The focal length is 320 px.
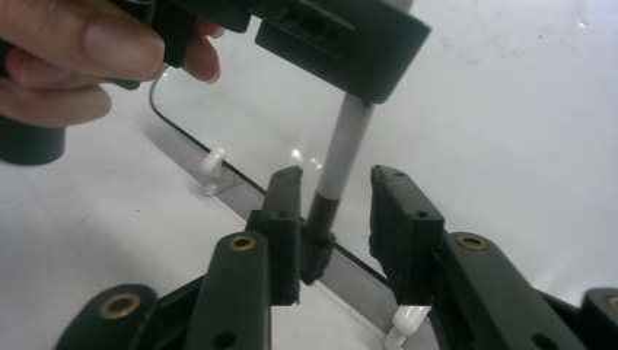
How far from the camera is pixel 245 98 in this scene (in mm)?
258

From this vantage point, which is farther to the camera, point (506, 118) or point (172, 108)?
point (172, 108)

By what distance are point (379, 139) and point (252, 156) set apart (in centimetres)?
9.3

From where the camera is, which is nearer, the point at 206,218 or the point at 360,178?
the point at 360,178

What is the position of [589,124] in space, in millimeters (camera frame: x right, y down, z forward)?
(156, -28, 173)

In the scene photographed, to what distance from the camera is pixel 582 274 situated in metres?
0.153

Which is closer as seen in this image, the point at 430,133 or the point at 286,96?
the point at 430,133

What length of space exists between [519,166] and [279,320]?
16.3cm

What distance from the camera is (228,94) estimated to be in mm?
266

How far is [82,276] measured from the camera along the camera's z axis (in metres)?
0.188

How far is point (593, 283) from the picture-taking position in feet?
0.492

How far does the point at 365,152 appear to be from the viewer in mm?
210

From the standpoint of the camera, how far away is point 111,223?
8.71 inches

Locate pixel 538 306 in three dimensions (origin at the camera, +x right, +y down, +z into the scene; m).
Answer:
(0.038, 0.022, 0.052)

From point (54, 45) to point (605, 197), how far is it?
9.24 inches

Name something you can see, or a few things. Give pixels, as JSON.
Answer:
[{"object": "barrel", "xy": [347, 142]}]

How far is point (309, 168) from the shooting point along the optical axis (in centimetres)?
21.9

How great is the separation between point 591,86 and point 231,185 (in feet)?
0.820
